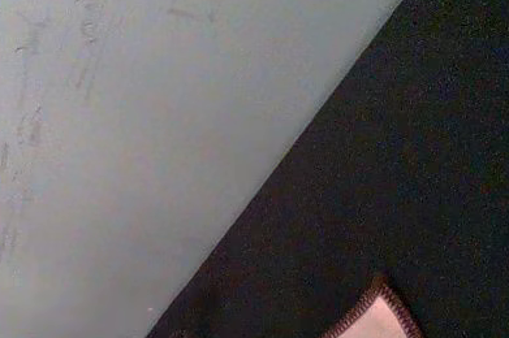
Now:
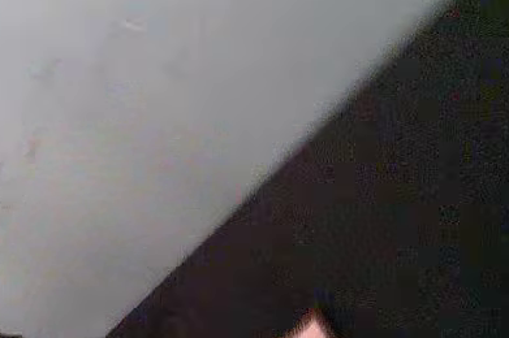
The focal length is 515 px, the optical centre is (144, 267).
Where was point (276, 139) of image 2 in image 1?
[314, 76]
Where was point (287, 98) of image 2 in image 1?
[320, 22]
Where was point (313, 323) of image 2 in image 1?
[377, 299]
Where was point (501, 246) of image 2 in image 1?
out of view
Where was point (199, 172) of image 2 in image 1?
[227, 130]
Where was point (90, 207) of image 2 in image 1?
[110, 188]
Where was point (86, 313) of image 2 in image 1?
[129, 304]
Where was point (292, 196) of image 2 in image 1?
[340, 142]
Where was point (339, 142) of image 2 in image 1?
[392, 65]
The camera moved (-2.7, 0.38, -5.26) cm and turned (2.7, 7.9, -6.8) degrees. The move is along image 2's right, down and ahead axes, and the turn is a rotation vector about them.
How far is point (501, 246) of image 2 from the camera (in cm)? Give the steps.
In image 1: out of view, so can't triangulate
Depth by eye ≈ 22.0 cm
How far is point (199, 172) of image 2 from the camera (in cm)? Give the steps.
In image 1: (227, 130)
Lens distortion: small
Corrected for the turn = (227, 130) rotated by (-2.7, -7.9, 6.8) degrees = (169, 164)
Shift in x = 169 - 199 = -30 px
Pixels from centre = 169 - 144 = 25 px
Depth = (focal length · move right - pixels from centre · move ahead) / shift = (515 · (-2.7) - 25 · (-5.26)) / (-30) = (-1390.5 - (-131.5)) / (-30) = -1259 / (-30) = 42.0 cm
